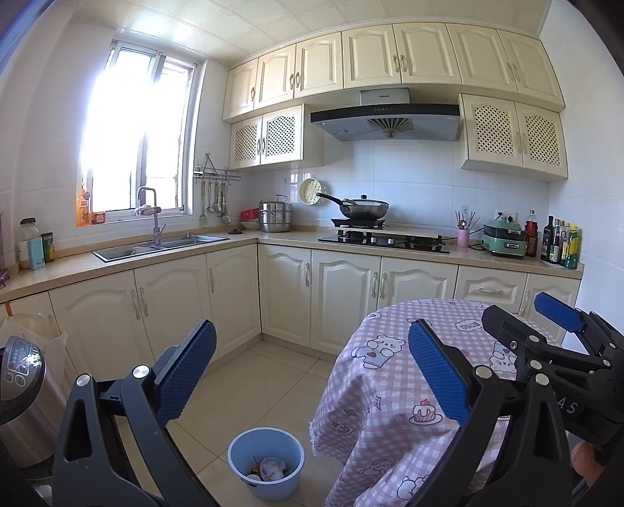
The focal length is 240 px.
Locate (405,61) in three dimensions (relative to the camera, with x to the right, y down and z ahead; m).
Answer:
(0.565, -1.161, 1.029)

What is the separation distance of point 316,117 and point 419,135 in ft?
2.365

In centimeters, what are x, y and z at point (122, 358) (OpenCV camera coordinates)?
(-84.7, 46.8, 75.0)

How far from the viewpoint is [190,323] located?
3.678 ft

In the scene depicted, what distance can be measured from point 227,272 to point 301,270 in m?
0.441

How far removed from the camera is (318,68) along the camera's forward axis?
4.256 ft

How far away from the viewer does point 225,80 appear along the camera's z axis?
1.671 meters

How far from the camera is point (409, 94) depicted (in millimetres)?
1129

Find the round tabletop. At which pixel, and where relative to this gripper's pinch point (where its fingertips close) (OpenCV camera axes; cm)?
(394, 390), offset (13.5, 18.8, 20.0)

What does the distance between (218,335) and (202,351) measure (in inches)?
54.71

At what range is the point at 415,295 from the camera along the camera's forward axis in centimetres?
114.1

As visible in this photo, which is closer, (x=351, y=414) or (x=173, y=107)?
(x=351, y=414)

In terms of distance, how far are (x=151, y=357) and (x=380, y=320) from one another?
105.1cm

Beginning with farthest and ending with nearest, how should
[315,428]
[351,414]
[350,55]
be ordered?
[350,55] → [315,428] → [351,414]

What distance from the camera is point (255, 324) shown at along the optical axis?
1631 mm

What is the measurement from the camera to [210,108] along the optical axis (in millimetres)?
1631

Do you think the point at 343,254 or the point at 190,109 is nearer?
the point at 343,254

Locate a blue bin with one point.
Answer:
(266, 464)

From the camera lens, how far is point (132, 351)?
0.804m
